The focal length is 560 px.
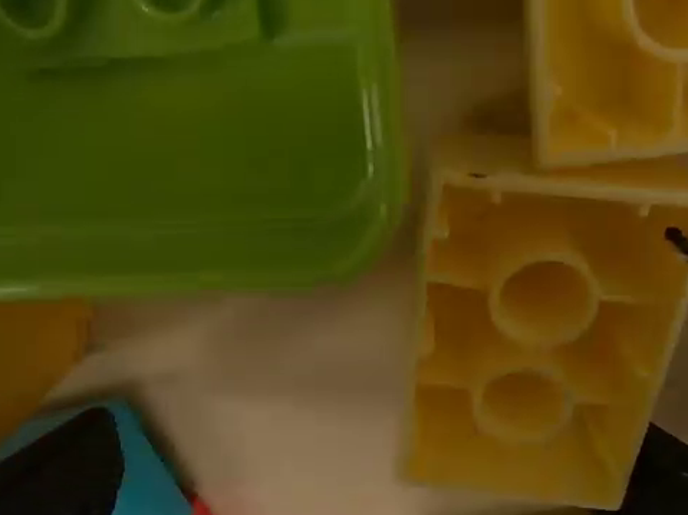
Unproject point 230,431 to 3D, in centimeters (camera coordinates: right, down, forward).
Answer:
(-2.3, 3.5, 11.4)

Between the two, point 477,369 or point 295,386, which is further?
point 295,386

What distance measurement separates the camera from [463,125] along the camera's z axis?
82 millimetres

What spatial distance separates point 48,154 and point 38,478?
0.134ft

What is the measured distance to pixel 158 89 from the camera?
69mm

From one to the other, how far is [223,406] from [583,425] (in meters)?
0.07

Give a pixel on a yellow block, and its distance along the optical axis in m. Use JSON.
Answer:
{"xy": [546, 329], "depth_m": 0.069}

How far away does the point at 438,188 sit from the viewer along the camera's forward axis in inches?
2.50

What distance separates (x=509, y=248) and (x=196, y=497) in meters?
0.09

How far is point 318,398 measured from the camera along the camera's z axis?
10.8 cm

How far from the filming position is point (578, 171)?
2.46 inches

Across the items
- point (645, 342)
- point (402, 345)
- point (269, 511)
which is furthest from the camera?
point (269, 511)

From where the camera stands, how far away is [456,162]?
0.07 m

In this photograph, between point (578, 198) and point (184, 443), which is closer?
point (578, 198)

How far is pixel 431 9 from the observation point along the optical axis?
0.248 feet

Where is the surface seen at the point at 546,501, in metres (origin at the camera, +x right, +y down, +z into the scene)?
(0.027, 0.033, 0.077)

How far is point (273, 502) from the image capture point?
0.400 ft

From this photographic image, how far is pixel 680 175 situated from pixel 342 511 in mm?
93
